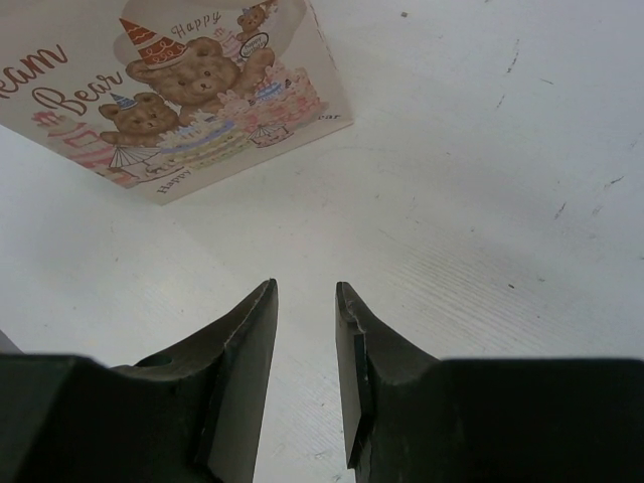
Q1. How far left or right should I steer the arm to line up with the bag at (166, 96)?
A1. 9.6 centimetres to the left

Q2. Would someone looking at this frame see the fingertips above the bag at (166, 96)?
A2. no

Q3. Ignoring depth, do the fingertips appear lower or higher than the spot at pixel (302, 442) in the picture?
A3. higher

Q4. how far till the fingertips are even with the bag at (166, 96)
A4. ~15.4 centimetres

